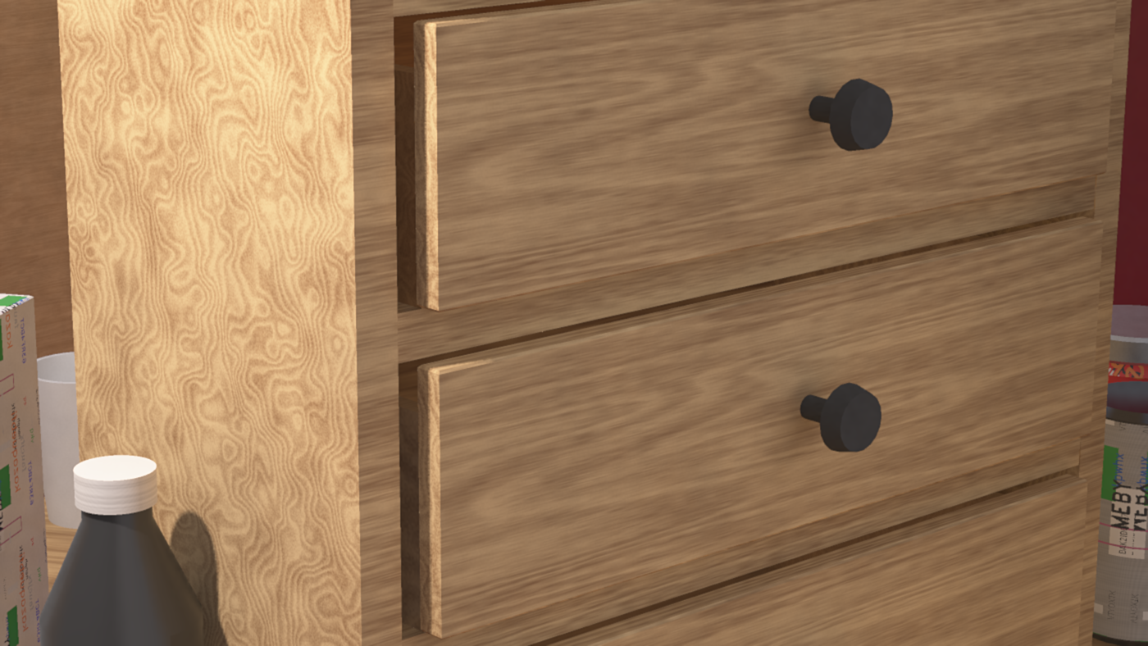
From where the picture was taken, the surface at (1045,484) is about 112.6 cm away.
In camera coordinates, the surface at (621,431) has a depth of 92.7 cm.
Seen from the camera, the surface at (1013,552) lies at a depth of 110.6 cm.
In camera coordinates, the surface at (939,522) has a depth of 107.5 cm.
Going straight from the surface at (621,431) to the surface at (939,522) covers 20.9 cm.
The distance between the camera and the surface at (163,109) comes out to 91.6 cm.
